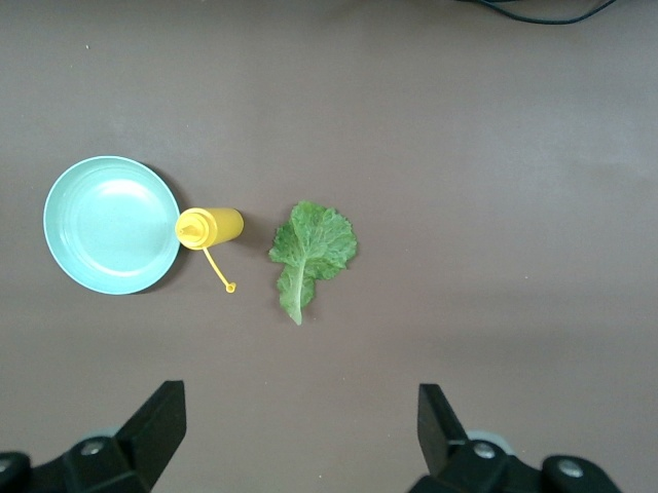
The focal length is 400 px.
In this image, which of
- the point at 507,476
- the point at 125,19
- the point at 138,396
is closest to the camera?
the point at 507,476

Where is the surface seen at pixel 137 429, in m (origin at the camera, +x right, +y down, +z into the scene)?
(-0.057, 0.053, 0.115)

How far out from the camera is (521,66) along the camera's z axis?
1.813ft

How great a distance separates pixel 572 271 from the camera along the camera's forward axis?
587mm

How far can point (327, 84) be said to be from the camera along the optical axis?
56.0 centimetres

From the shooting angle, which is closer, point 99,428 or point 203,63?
point 203,63

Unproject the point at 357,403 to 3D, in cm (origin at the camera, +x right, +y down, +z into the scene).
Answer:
(3.9, 24.1, 61.7)

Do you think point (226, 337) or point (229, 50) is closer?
point (229, 50)

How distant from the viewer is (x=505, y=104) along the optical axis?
55.9cm

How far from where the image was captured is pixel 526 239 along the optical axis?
582 mm

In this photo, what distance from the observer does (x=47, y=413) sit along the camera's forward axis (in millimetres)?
627

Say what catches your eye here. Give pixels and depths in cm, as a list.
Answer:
- leaf [313, 247]: 57.0 cm

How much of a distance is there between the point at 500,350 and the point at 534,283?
11.3cm

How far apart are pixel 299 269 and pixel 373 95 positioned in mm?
269

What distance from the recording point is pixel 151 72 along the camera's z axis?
561 millimetres

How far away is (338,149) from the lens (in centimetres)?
57.0

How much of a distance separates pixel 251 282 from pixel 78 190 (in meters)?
0.282

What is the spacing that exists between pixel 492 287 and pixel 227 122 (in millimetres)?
457
